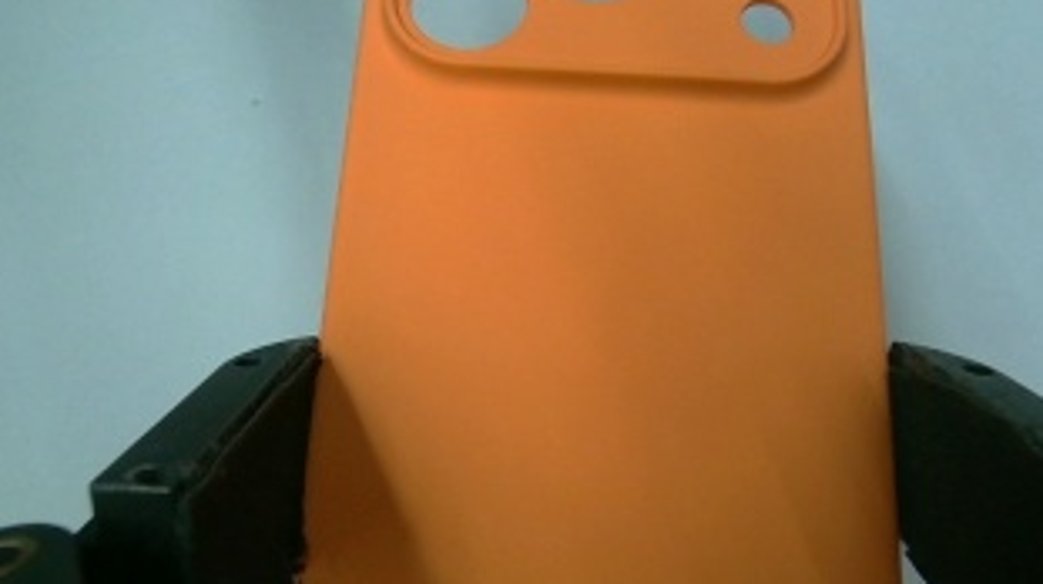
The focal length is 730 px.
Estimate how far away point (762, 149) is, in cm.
8.9
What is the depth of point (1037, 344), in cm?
16.4
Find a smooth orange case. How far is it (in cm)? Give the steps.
Location: (601, 518)
Edge pixels: (323, 325), (883, 325)
Span in pixels = 883 - 323 = 560 px
Physical span ≈ 6.6 cm
Depth = focal length * physical span / span in pixels = 730 * 6.6 / 560 = 8.6 cm
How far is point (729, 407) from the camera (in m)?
0.083
